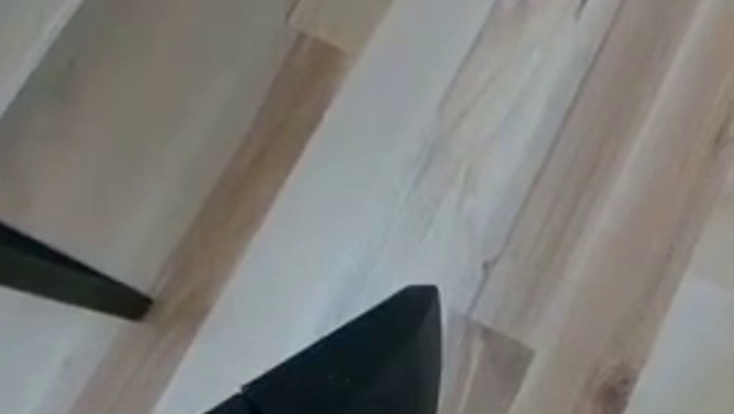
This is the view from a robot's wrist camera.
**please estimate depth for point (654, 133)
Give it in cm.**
38.0

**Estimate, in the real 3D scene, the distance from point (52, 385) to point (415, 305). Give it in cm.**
32.6

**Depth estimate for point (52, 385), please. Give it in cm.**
39.3

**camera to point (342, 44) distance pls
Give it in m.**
0.413

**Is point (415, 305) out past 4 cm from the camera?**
Yes

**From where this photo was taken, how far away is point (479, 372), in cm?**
36.8

